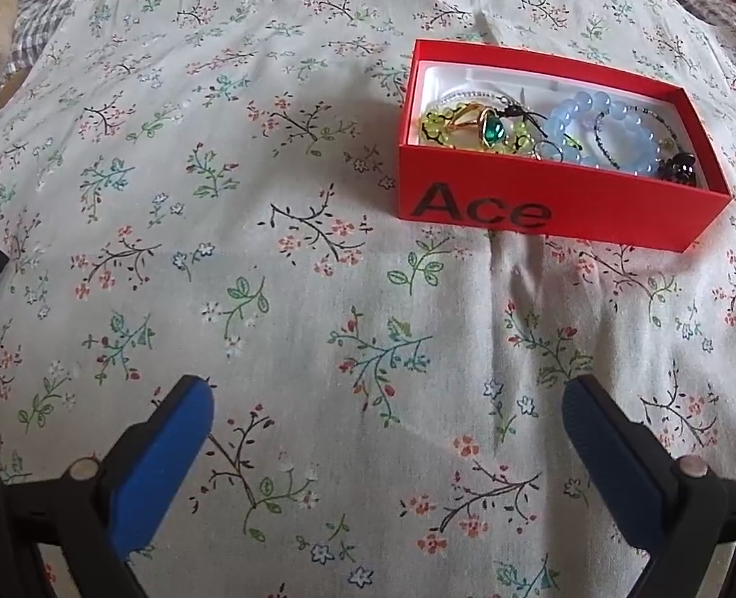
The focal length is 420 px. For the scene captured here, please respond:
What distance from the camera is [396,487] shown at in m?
0.158

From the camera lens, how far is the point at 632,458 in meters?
0.070

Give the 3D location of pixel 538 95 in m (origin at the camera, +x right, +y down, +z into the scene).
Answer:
(0.100, -0.118, 0.209)

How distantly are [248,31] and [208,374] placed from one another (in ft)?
1.049

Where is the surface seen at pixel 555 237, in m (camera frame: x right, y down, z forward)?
(0.102, -0.032, 0.210)

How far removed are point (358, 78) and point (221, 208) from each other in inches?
5.47

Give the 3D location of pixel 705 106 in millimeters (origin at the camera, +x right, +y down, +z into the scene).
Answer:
(311, -169, 257)

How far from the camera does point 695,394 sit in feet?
0.530

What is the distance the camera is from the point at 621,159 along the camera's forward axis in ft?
0.603

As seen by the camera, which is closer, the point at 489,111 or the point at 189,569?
the point at 189,569

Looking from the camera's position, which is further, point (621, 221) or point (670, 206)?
point (621, 221)

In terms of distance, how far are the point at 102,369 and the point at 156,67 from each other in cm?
26.1

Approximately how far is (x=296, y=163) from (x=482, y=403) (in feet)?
0.538

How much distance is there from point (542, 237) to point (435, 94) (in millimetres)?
99

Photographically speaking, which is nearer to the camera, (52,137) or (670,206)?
(670,206)

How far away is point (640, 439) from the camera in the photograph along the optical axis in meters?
0.074

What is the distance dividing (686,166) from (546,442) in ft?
0.523

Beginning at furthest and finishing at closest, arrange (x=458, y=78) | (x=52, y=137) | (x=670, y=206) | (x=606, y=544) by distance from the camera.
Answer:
1. (x=52, y=137)
2. (x=458, y=78)
3. (x=670, y=206)
4. (x=606, y=544)

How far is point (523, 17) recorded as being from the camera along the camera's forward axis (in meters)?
0.327

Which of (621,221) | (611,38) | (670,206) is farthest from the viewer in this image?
(611,38)

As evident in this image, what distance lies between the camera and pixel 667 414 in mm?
159

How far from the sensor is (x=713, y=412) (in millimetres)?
154

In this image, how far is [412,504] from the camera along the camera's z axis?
0.506ft
